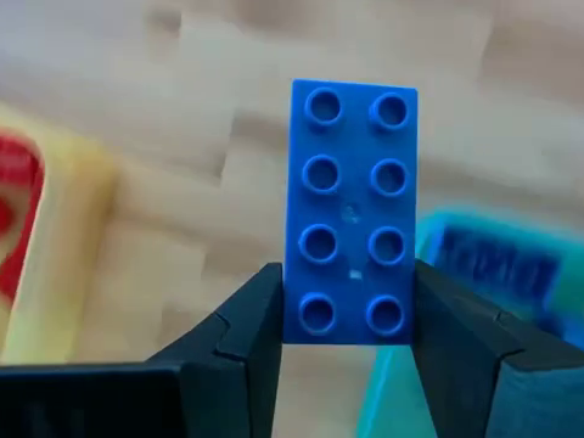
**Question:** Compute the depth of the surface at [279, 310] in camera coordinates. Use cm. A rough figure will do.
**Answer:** About 9 centimeters

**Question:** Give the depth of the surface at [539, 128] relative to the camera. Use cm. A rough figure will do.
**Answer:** About 21 centimeters

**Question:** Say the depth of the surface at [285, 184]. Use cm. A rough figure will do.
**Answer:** About 24 centimeters

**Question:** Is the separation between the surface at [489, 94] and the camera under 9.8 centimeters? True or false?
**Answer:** False

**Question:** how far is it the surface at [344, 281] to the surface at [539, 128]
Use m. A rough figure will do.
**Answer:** About 0.18 meters

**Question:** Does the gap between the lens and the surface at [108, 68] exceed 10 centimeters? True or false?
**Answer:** True

